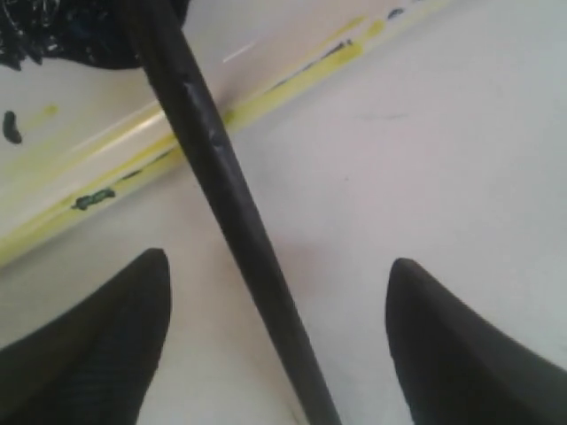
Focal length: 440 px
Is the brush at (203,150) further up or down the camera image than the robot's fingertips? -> up
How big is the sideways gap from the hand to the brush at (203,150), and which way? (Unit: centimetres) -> left: 1.7
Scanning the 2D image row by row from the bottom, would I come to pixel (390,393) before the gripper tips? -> yes
